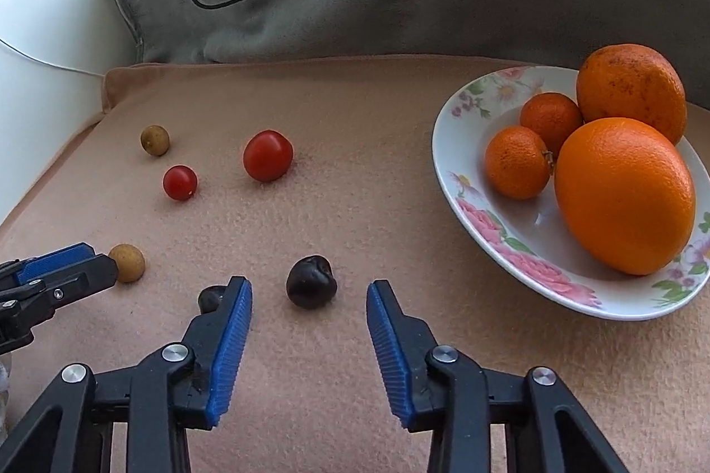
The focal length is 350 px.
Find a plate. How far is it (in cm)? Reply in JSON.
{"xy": [525, 237], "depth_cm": 13.4}
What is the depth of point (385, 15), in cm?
23.1
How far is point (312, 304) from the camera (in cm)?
15.2
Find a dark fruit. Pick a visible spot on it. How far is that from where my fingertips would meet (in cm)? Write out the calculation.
Where the fingertips would meet: at (308, 295), depth ≈ 12.9 cm
Dark fruit: at (310, 285), depth ≈ 14.9 cm
Forward = object depth - fingertip depth = 14.9 - 12.9 = 2.0 cm
Right of the fingertips ≈ 0.1 cm
Down from the fingertips ≈ 0.1 cm
Straight-line distance = √(forward² + right² + down²) = √(2.0² + 0.1² + 0.1²) = 2.0 cm
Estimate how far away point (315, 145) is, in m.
0.235
